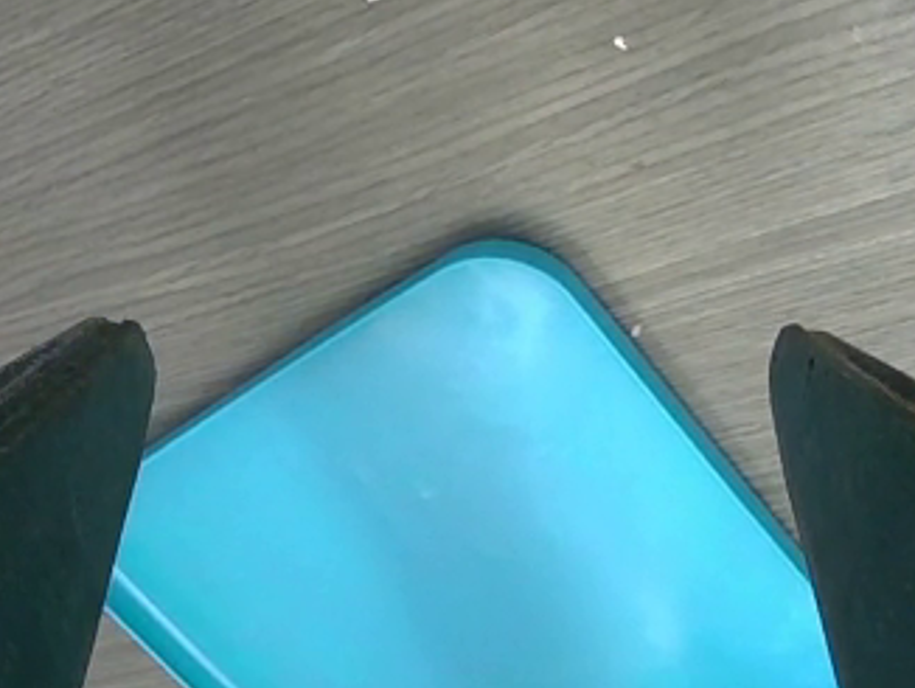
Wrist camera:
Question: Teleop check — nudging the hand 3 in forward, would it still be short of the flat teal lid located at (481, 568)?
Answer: no

